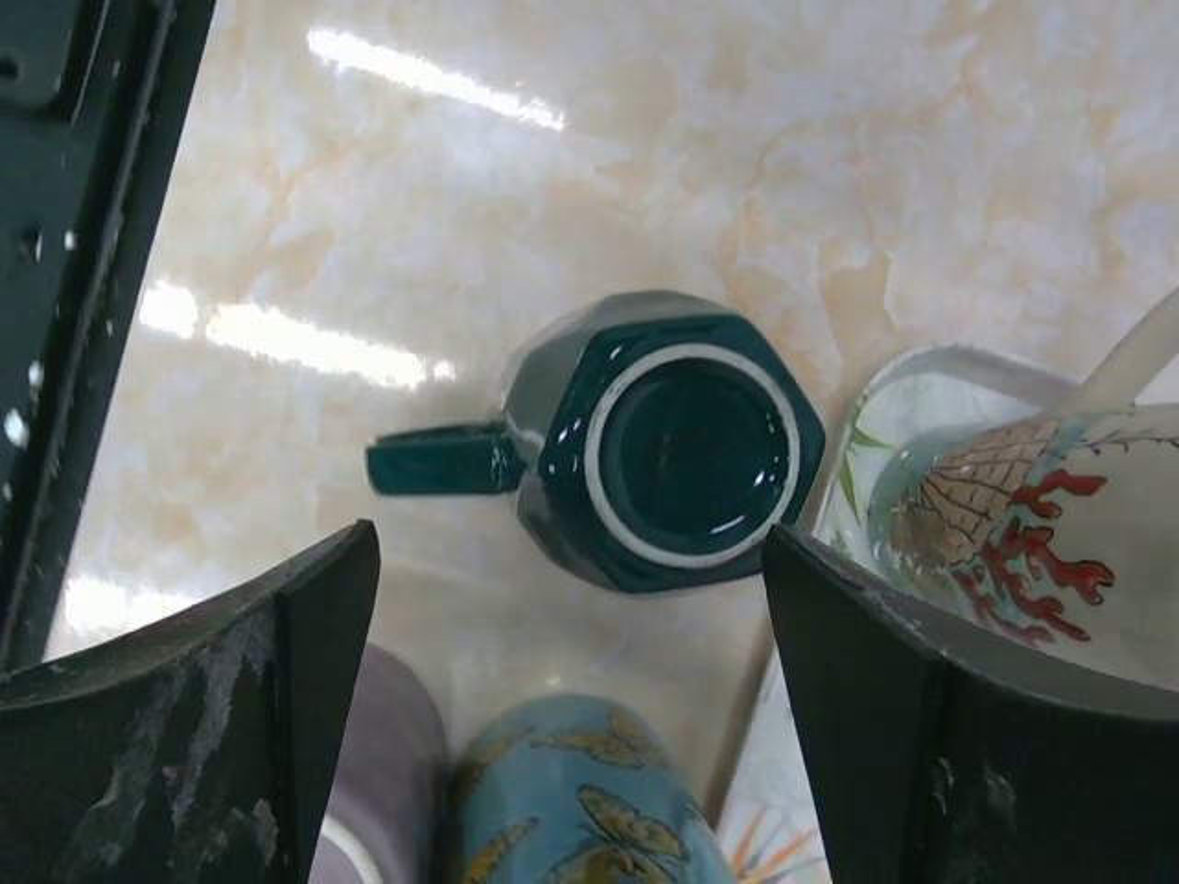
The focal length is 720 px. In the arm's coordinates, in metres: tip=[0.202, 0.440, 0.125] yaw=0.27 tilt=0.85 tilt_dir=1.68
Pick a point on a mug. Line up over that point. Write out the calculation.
Mug: pixel (653, 441)
Spot straight below the gripper: (568, 542)
Offset right in the image ≈ 0.017 m
Offset up in the image ≈ 0.022 m
Image right, in the arm's axes = (cos(yaw), sin(yaw)) = (cos(0.27), sin(0.27)) = (0.964, 0.267)
Image up, in the arm's axes = (-sin(yaw), cos(yaw)) = (-0.267, 0.964)
Move = offset right * image right + offset up * image up = 0.017 * (0.964, 0.267) + 0.022 * (-0.267, 0.964) = (0.011, 0.026) m
New position = tip + move = (0.202, 0.440) + (0.011, 0.026) = (0.213, 0.466) m
Length of the move = sqrt(0.011^2 + 0.026^2) = 0.028 m
Lined up already (within 0.02 m)? 0.028 >= 0.02, so no
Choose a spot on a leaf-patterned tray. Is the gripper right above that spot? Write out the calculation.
Leaf-patterned tray: pixel (934, 387)
Spot straight below the gripper: (568, 542)
Offset right in the image ≈ 0.158 m
Offset up in the image ≈ 0.038 m
Image right, in the arm's axes = (cos(yaw), sin(yaw)) = (cos(0.27), sin(0.27)) = (0.964, 0.267)
Image up, in the arm's axes = (-sin(yaw), cos(yaw)) = (-0.267, 0.964)
Move = offset right * image right + offset up * image up = 0.158 * (0.964, 0.267) + 0.038 * (-0.267, 0.964) = (0.142, 0.079) m
New position = tip + move = (0.202, 0.440) + (0.142, 0.079) = (0.344, 0.519) m
Length of the move = sqrt(0.142^2 + 0.079^2) = 0.162 m
Lined up (within 0.02 m)? 0.162 >= 0.02, so no
